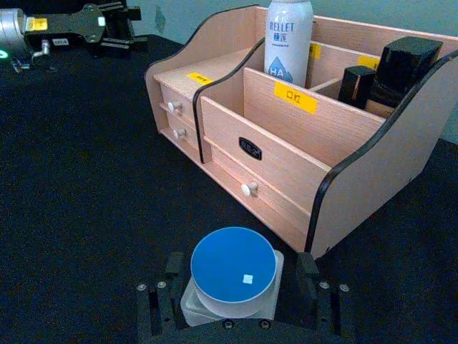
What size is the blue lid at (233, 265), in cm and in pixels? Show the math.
Physical size ≈ 5.1 cm
Opposite edges: (191, 265), (275, 265)
Apparent size = 275 − 191 = 84 px
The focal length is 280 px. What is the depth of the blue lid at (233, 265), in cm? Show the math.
Depth = focal length × physical size / apparent size = 280 × 5.1 / 84 = 17.0 cm
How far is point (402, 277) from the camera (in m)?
0.21
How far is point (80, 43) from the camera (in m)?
0.37
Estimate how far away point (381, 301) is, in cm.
20.3
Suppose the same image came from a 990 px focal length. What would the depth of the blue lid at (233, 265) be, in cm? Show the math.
Depth = focal length × physical size / apparent size = 990 × 5.1 / 84 = 60.1 cm
